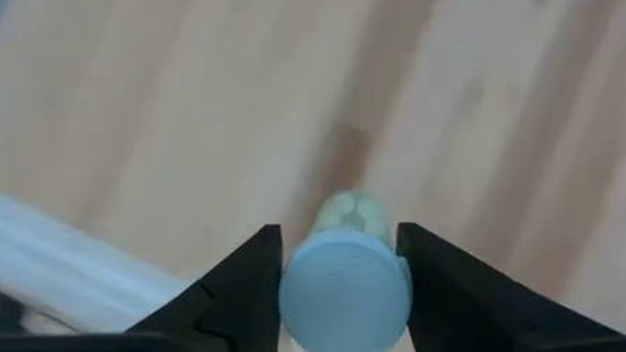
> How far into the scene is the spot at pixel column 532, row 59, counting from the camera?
Approx. 35.7 cm.
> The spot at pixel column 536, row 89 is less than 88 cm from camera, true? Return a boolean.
True
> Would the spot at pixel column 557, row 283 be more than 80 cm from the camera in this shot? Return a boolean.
False
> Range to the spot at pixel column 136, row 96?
Approx. 23.2 cm.
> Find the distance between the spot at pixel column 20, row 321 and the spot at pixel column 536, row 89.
Approx. 37.8 cm.
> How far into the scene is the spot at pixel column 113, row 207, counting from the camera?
Approx. 23.2 cm.
